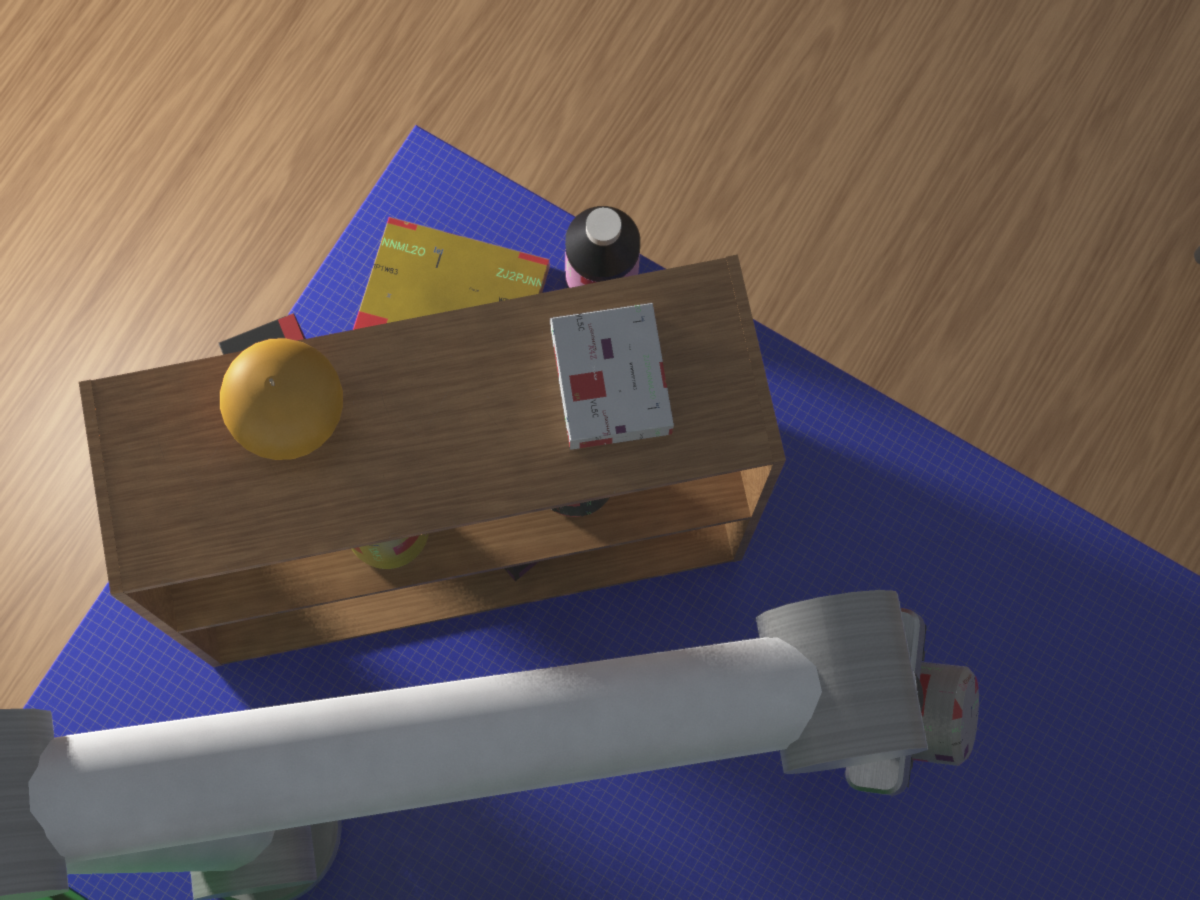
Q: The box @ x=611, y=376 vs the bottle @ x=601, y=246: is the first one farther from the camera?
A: No.
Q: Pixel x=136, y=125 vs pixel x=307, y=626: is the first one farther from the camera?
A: Yes.
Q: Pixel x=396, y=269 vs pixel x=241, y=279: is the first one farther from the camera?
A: No.
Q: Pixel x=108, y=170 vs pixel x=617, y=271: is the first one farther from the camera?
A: Yes.
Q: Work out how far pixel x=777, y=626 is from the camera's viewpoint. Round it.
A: 1.4 m.
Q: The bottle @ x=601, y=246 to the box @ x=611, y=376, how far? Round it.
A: 0.4 m.
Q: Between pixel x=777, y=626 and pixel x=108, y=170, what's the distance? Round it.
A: 1.6 m.
